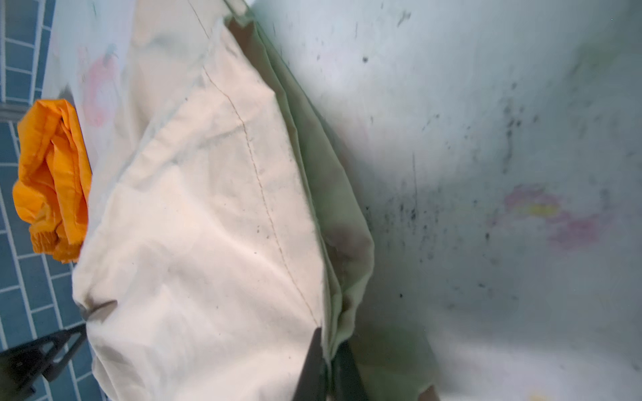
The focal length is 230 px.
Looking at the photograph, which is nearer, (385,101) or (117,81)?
(385,101)

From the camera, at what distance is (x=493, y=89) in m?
0.083

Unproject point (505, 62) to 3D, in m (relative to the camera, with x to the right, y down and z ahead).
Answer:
(0.063, -0.048, 0.080)

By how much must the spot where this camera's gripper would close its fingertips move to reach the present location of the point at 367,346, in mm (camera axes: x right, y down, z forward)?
(25, 22, 32)

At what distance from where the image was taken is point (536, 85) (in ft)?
0.250

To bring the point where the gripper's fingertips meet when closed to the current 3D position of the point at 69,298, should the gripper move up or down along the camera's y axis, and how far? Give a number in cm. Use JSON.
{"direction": "down", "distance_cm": 17.6}

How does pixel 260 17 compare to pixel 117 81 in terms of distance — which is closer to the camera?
pixel 260 17

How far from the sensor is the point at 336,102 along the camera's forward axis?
4.59 inches

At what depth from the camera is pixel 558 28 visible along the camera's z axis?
0.072 m

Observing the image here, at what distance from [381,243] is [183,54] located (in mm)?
187

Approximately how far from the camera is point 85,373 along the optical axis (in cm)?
58.9

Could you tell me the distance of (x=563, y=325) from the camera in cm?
8.0

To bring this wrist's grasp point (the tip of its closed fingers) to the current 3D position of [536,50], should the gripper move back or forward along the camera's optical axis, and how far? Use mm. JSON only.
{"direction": "back", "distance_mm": 19}

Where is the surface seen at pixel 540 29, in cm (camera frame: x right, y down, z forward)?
(7.0, -5.4, 7.4)

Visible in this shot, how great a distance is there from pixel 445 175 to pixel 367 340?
92 mm

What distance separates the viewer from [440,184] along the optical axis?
96 millimetres

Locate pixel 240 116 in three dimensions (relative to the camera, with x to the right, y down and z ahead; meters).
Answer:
(-0.048, -0.048, 0.130)

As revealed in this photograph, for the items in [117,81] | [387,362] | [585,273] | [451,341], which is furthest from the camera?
[117,81]

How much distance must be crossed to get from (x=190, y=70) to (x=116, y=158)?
0.167 meters

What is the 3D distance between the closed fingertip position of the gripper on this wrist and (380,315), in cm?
4.0

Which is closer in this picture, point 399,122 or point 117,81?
point 399,122

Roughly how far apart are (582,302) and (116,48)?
426 millimetres

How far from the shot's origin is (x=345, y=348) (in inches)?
3.16

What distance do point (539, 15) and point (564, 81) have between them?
0.022 m

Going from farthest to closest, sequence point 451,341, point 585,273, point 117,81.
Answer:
point 117,81
point 451,341
point 585,273

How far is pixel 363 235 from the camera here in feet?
0.381

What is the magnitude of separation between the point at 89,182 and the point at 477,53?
53.8 centimetres
